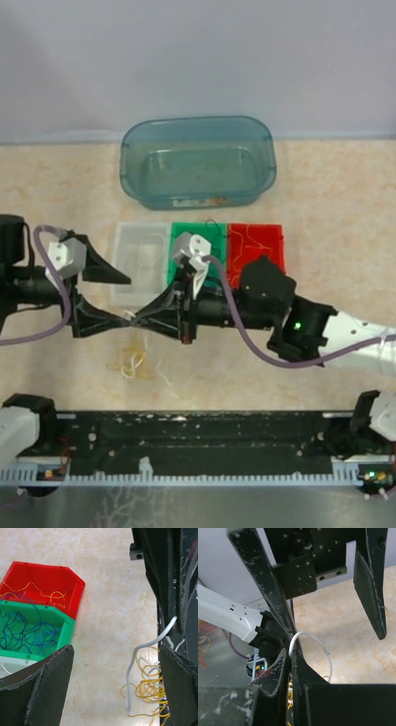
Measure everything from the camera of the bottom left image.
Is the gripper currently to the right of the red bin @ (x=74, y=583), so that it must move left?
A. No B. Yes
B
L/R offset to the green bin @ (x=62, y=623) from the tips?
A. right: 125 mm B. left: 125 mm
B
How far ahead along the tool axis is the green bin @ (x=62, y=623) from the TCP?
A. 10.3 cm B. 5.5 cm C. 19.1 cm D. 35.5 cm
C
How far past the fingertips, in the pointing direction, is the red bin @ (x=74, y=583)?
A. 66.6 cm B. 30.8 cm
B
